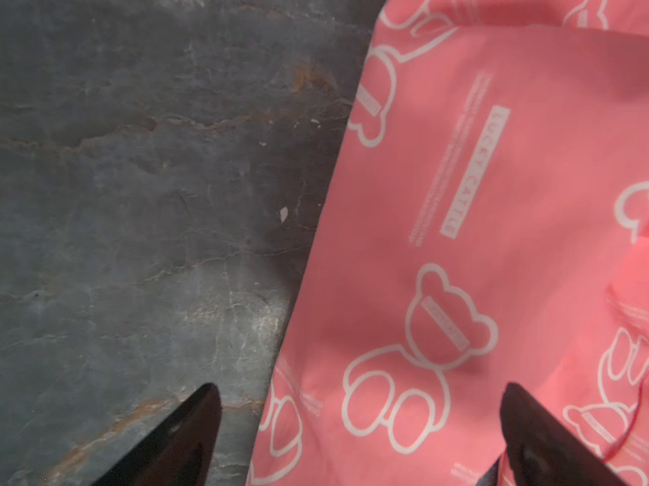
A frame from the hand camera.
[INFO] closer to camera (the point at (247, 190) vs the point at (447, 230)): the point at (447, 230)
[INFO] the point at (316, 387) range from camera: 12.4 cm
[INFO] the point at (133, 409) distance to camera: 16.0 cm
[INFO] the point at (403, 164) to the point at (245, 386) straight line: 12.5 cm
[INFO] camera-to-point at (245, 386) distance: 16.2 cm
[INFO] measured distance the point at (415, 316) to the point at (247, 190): 8.8 cm
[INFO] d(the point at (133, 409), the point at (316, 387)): 9.5 cm
